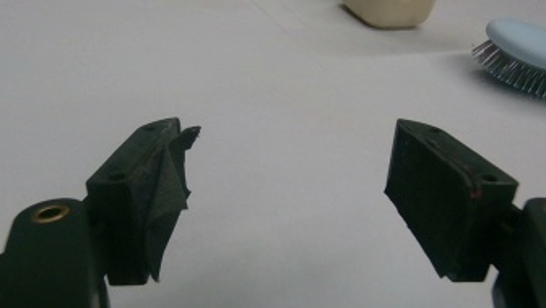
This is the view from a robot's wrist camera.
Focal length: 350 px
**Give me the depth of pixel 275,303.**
5.3 in

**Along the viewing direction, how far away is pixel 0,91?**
8.0 in

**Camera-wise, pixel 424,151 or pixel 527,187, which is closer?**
Pixel 424,151

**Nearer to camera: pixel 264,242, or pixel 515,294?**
Pixel 515,294

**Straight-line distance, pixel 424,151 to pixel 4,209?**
6.5 in

